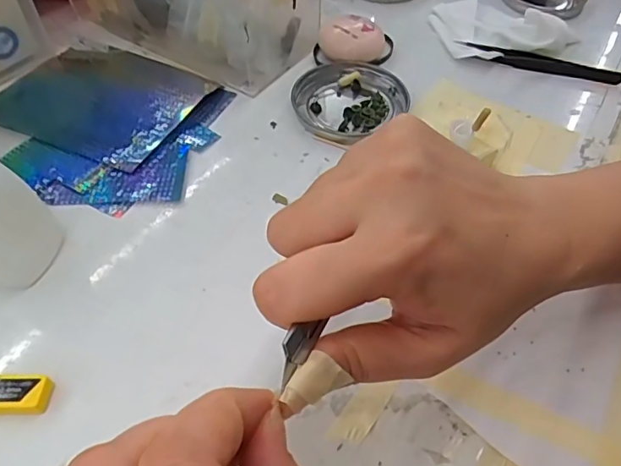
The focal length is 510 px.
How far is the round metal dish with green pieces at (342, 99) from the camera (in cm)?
35.6
